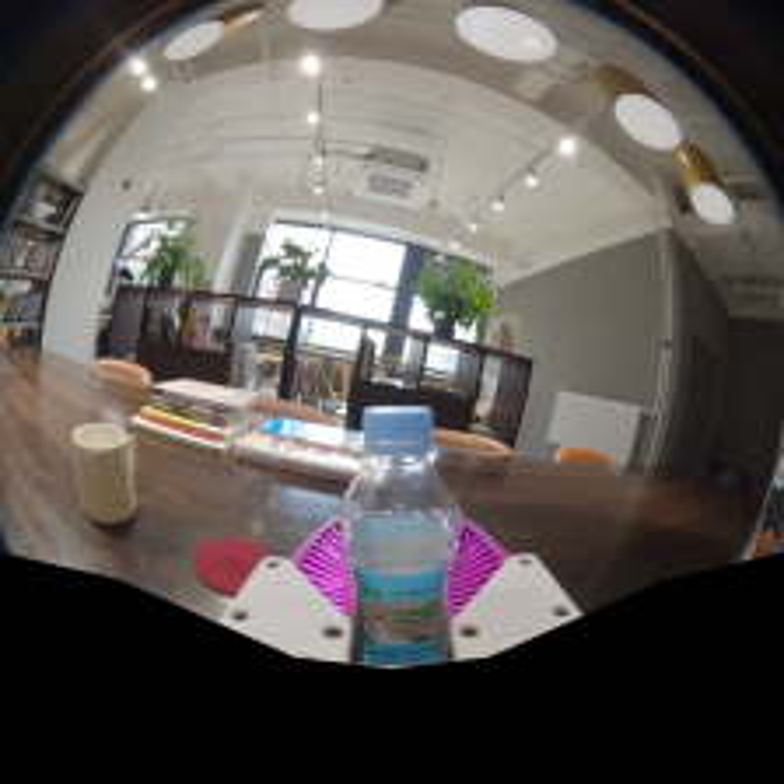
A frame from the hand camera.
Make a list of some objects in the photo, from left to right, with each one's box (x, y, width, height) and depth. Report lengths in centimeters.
- book: [130, 416, 101, 36]; 46.6 cm
- green potted plant: [133, 217, 73, 70]; 148.5 cm
- book: [150, 378, 112, 38]; 55.3 cm
- red round coaster: [192, 539, 78, 56]; 22.1 cm
- book: [231, 430, 129, 53]; 50.0 cm
- orange chair: [252, 399, 88, 28]; 91.7 cm
- book: [259, 416, 105, 39]; 64.7 cm
- green potted plant: [262, 242, 67, 59]; 179.5 cm
- ceiling air conditioner: [354, 147, 76, 59]; 296.1 cm
- green potted plant: [413, 259, 91, 81]; 182.1 cm
- orange chair: [434, 427, 80, 28]; 100.7 cm
- orange chair: [556, 448, 56, 18]; 113.3 cm

